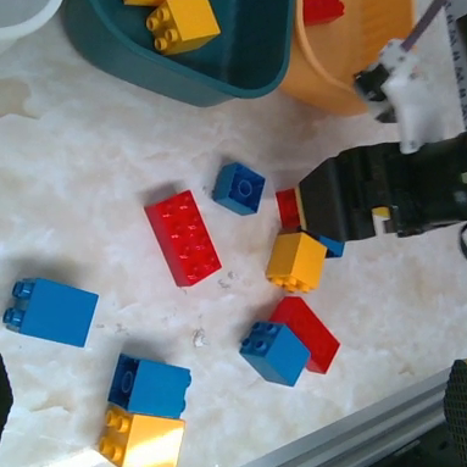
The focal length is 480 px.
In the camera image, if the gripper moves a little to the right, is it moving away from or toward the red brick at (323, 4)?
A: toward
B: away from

A

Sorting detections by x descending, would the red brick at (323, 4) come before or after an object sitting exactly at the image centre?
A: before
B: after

A

